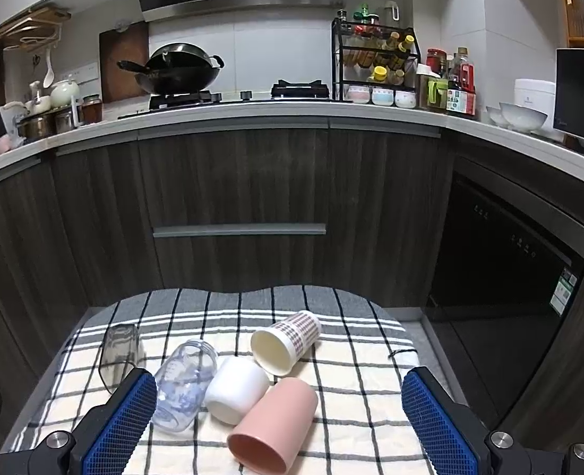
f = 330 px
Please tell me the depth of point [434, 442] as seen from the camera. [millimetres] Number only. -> 79
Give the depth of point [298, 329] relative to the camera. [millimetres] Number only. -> 446
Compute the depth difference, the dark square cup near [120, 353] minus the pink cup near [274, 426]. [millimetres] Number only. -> 96
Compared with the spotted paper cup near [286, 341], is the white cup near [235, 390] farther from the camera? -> Nope.
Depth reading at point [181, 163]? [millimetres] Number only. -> 978
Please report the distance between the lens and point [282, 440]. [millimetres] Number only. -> 278
